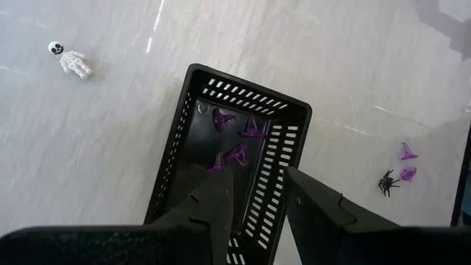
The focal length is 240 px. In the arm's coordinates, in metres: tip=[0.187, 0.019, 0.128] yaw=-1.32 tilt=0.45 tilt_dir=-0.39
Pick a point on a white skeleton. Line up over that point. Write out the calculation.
White skeleton: pixel (68, 61)
Where the gripper would land: (212, 154)
Error right in the image ~ -0.120 m
Error up in the image ~ 0.080 m
Image right, in the arm's axes = (cos(yaw), sin(yaw)) = (cos(-1.32), sin(-1.32)) = (0.248, -0.969)
Image up, in the arm's axes = (-sin(yaw), cos(yaw)) = (0.969, 0.248)
Move = error right * image right + error up * image up = -0.120 * (0.248, -0.969) + 0.080 * (0.969, 0.248) = (0.048, 0.136) m
Goal = tip + move = (0.187, 0.019) + (0.048, 0.136) = (0.235, 0.155) m
Distance to move = sqrt(0.048**2 + 0.136**2) = 0.144 m
Lined up before the move (within 0.02 m)? 0.144 >= 0.02, so no
